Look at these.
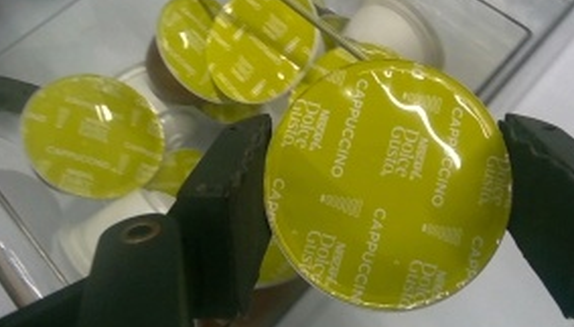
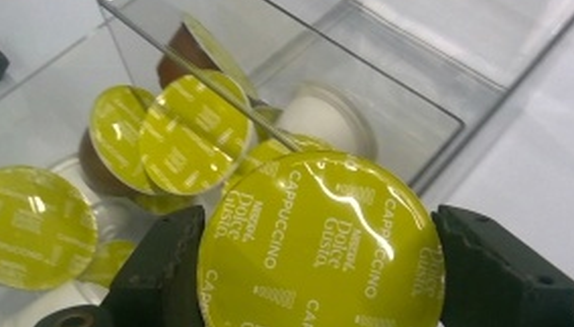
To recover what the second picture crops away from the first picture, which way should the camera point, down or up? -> down
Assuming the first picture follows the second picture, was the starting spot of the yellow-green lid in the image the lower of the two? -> yes
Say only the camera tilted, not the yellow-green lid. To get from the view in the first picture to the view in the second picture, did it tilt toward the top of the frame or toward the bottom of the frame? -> toward the top of the frame
